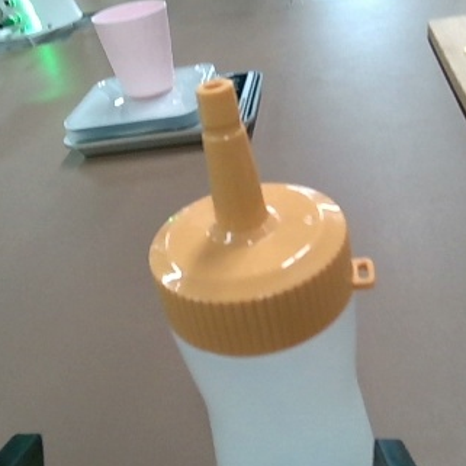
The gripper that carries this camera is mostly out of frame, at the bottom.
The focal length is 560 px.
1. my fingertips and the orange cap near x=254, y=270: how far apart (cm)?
Roughly 6.4 centimetres
